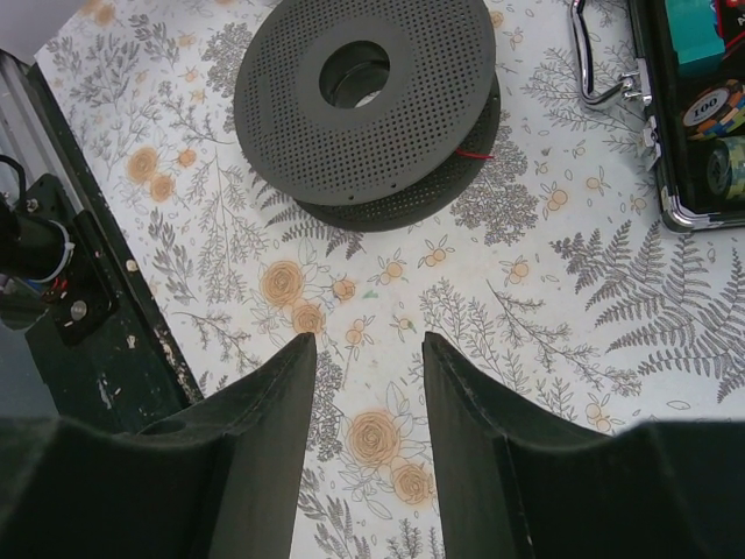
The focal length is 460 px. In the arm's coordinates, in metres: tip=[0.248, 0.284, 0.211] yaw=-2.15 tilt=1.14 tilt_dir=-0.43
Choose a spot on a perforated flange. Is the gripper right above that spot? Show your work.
Perforated flange: pixel (319, 55)
Where the gripper would land: (456, 373)
Gap right in the image ≈ -0.080 m
Gap up in the image ≈ 0.230 m
Image right, in the arm's axes = (cos(yaw), sin(yaw)) = (cos(-2.15), sin(-2.15)) = (-0.547, -0.837)
Image up, in the arm's axes = (-sin(yaw), cos(yaw)) = (0.837, -0.547)
Move = gap right × image right + gap up × image up = -0.080 × (-0.547, -0.837) + 0.230 × (0.837, -0.547) = (0.236, -0.059) m
Target = tip + move = (0.248, 0.284) + (0.236, -0.059) = (0.484, 0.225) m
Length of the move = √(0.236² + (-0.059)²) = 0.243 m
Lined up (within 0.02 m)? 0.243 ≥ 0.02, so no
